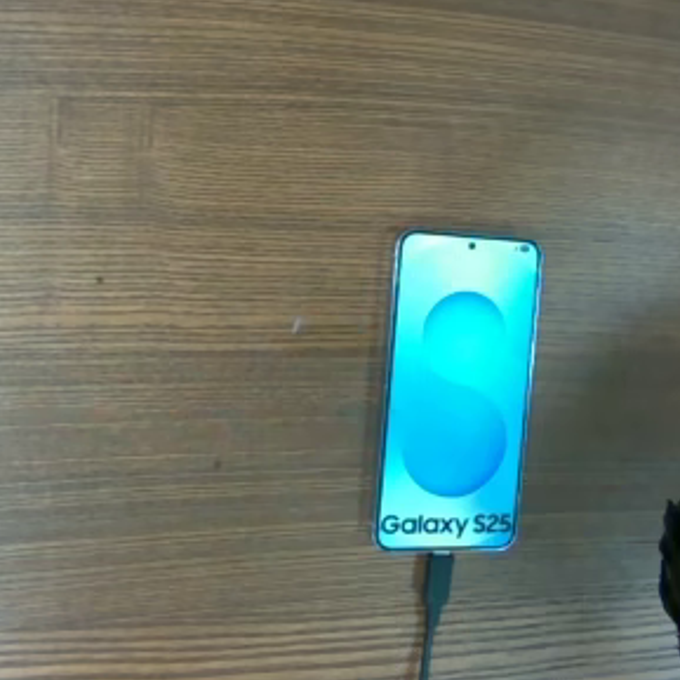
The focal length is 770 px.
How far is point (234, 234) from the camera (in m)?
0.33
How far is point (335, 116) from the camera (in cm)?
33.7
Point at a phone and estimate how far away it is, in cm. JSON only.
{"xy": [464, 276], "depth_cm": 34.6}
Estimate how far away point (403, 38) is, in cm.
34.2
